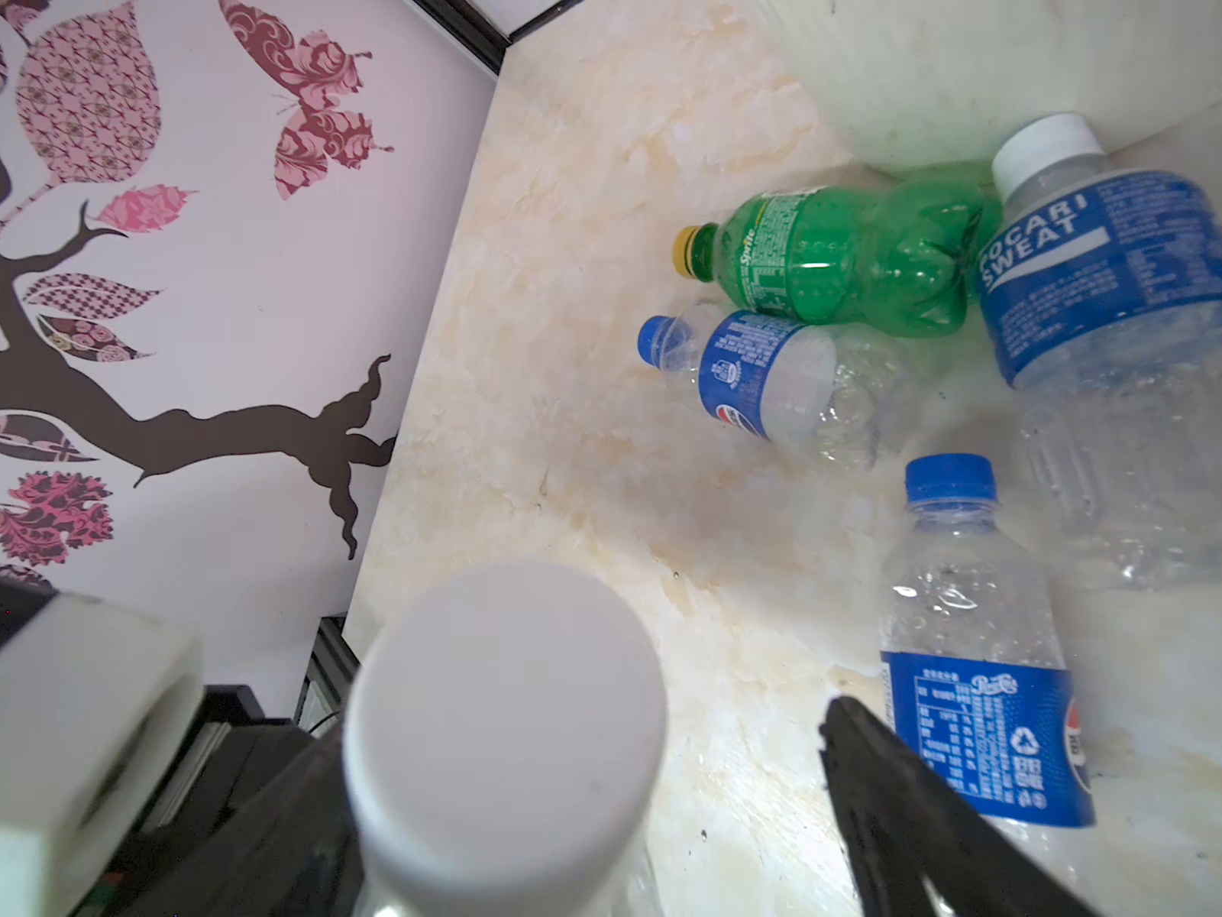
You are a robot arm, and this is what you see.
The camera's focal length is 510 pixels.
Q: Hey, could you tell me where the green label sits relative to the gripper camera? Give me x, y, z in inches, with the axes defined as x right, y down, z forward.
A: (3.2, -3.5, 9.8)
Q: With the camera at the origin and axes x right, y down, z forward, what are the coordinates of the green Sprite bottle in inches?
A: (3.9, -3.0, 9.2)
